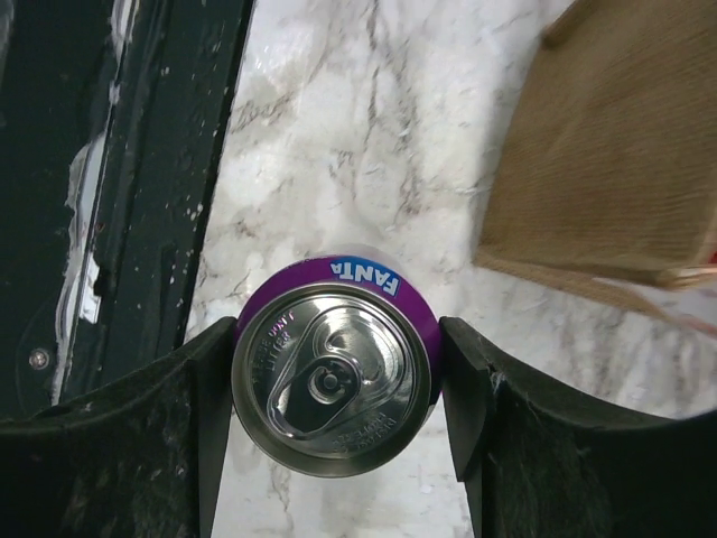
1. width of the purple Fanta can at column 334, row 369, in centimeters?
5.7 cm
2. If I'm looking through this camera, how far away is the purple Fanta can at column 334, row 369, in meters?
0.121 m
